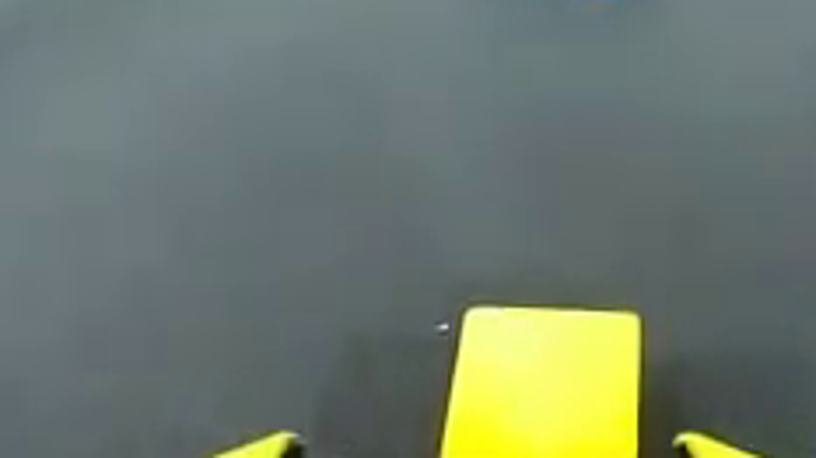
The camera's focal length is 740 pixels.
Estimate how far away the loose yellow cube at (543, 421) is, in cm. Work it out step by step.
Actual size ~ 2.9 cm
Edge pixels: (447, 417), (640, 425)
Apparent size = sqrt((640 - 447)**2 + (425 - 417)**2) = 193 px
Depth = focal length * actual size / apparent size = 740 * 2.9 / 193 = 11.1 cm
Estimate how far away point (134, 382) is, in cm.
14.9
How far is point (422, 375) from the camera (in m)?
0.148
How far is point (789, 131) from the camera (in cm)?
19.3
